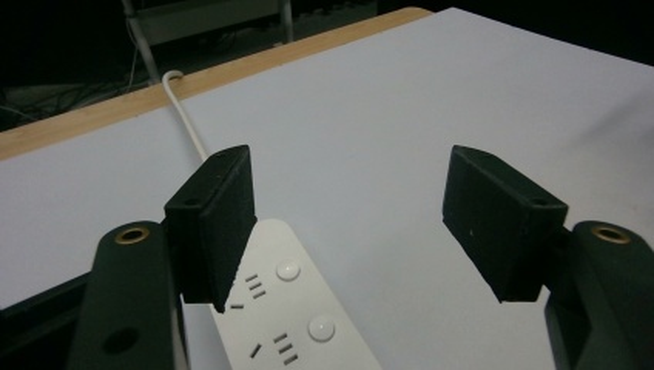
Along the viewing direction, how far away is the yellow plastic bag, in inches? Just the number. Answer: Not visible.
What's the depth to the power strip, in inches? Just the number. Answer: 7.4
